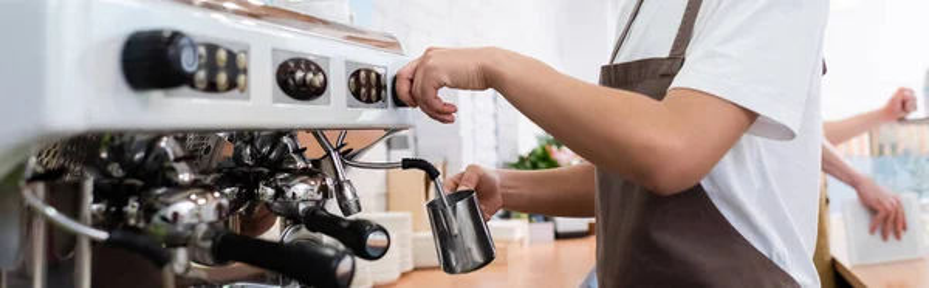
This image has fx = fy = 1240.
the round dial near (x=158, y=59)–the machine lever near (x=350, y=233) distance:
0.9 ft.
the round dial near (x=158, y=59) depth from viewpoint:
3.7 ft.
